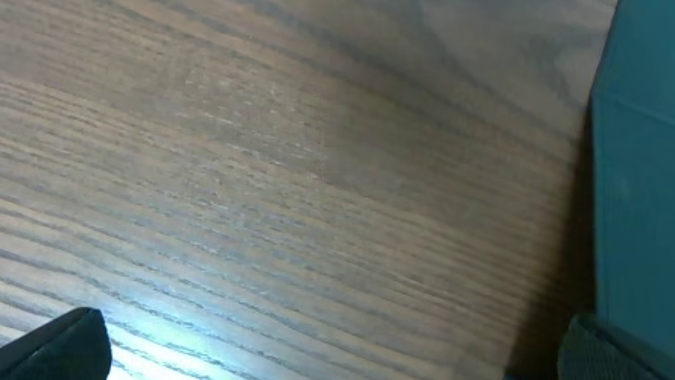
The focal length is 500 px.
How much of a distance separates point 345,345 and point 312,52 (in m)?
0.158

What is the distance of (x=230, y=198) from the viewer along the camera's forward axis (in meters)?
0.260

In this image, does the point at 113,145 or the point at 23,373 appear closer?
the point at 23,373

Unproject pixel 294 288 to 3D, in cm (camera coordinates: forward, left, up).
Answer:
(26.0, 2.3, -5.1)

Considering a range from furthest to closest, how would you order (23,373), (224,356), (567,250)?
(567,250)
(224,356)
(23,373)

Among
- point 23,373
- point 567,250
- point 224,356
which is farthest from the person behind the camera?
point 567,250

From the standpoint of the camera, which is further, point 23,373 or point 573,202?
point 573,202

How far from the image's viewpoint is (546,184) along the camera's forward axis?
0.906 ft

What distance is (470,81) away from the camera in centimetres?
27.6

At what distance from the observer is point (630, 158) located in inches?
10.98

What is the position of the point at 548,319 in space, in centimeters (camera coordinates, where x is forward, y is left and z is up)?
(27.2, -11.4, -7.0)

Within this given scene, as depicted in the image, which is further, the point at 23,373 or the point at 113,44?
the point at 113,44

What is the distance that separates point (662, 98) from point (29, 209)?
35.4cm

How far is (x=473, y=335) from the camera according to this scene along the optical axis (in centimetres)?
26.7

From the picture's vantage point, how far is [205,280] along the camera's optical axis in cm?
25.6

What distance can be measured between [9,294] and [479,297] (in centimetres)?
24.2

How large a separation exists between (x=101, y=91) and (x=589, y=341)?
0.825ft

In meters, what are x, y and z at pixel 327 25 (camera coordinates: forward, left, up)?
(0.270, 0.006, 0.092)

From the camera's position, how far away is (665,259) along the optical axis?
0.275m

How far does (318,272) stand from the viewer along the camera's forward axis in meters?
0.262

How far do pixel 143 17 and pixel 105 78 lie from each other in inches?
1.53

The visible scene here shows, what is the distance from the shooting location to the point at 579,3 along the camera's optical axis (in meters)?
0.285
